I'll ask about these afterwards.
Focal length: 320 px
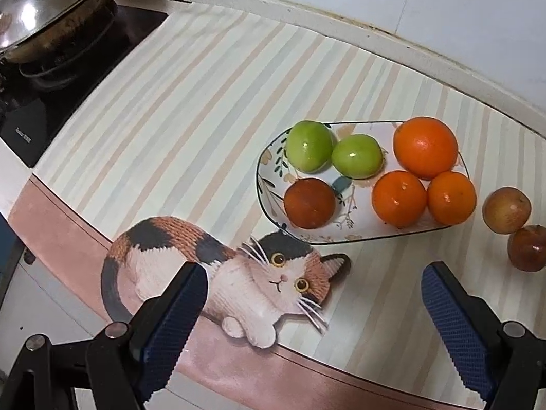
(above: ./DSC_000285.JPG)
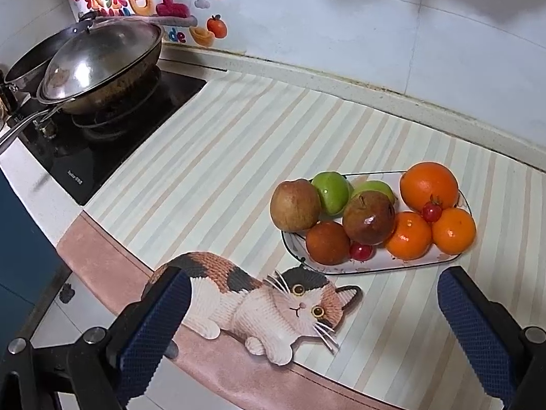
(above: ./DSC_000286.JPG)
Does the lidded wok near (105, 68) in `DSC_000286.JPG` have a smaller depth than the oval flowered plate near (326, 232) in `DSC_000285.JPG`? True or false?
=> false
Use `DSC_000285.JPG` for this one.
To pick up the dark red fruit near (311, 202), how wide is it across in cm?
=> 6.1 cm
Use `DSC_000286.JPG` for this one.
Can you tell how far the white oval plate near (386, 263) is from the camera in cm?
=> 40.1 cm
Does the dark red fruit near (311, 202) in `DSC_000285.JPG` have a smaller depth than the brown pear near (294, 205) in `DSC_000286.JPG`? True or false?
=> true
